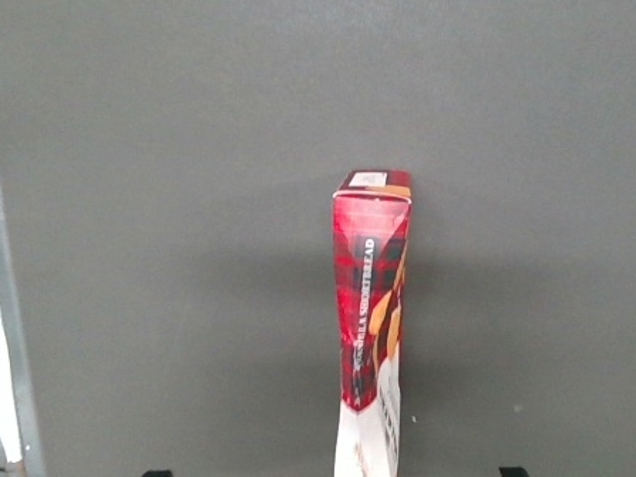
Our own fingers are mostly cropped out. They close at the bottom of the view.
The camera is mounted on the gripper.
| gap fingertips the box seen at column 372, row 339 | 149 millimeters. |
